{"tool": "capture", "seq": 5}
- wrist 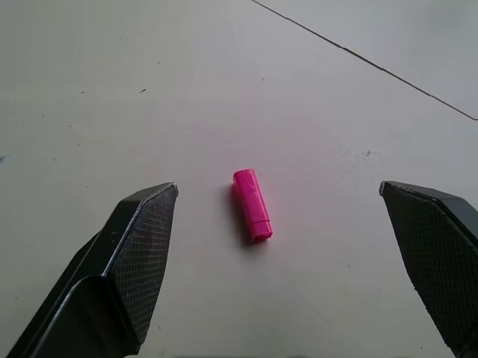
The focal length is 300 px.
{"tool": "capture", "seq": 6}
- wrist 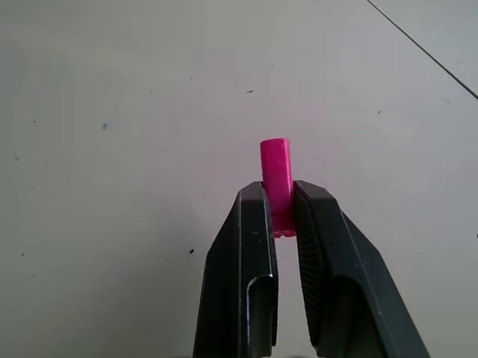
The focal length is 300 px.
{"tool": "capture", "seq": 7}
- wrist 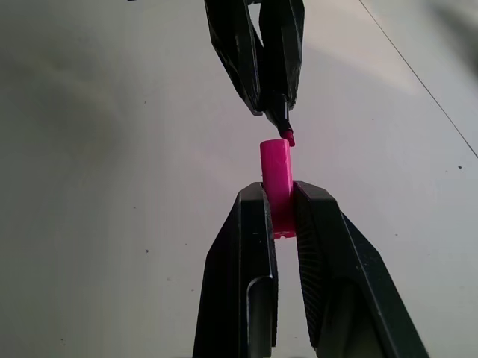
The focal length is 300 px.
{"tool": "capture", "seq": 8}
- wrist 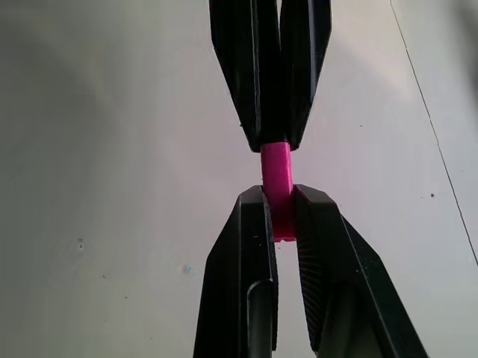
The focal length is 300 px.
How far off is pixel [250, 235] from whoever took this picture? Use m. 0.069 metres
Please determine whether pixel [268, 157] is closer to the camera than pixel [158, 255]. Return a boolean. true
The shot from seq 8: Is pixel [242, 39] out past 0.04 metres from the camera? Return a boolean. true
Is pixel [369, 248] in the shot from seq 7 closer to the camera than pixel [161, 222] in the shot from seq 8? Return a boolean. true
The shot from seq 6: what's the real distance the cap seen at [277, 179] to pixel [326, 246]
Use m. 0.033 metres
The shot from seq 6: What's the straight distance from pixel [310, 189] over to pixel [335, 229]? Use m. 0.020 metres
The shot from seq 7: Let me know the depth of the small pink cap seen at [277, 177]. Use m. 0.099 metres
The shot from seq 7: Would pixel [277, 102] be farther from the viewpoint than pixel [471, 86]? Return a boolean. false
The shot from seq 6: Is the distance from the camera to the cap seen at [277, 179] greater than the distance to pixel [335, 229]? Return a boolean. true
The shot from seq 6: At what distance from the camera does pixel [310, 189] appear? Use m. 0.086 metres
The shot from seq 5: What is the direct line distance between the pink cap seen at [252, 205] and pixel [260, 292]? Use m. 0.039 metres
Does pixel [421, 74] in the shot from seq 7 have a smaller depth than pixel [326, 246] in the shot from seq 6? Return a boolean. false
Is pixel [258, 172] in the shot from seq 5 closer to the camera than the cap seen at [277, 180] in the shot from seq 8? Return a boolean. false
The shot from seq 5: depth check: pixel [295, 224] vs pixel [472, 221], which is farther pixel [295, 224]
